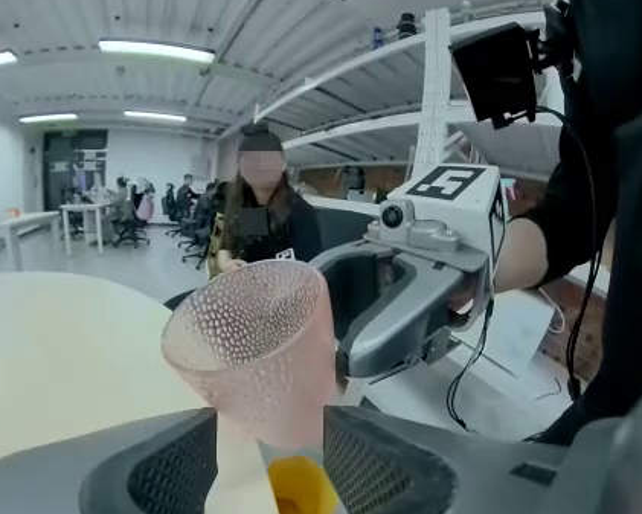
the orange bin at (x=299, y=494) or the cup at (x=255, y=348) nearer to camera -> The cup.
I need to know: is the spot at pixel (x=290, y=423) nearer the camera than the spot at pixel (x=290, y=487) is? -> Yes.
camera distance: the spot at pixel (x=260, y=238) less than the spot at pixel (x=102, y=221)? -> Yes.
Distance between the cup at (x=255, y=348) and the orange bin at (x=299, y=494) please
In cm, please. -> 83.9 centimetres.
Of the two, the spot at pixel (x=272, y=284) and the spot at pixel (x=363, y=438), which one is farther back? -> The spot at pixel (x=272, y=284).
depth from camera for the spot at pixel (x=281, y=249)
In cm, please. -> 85.5 centimetres.
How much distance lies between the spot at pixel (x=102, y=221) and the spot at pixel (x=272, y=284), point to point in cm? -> 435.3 centimetres.
